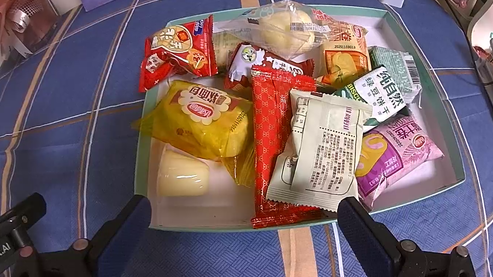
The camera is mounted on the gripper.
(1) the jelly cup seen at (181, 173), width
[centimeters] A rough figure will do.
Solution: ~4 cm
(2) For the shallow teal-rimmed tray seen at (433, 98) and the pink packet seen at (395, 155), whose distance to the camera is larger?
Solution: the shallow teal-rimmed tray
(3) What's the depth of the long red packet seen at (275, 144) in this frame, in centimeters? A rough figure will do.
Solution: ~16 cm
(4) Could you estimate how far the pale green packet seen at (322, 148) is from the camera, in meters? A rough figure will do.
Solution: ~0.14 m
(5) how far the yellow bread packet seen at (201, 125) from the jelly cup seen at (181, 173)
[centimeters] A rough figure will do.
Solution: ~4 cm
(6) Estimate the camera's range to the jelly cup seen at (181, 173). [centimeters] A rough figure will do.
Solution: ~16 cm
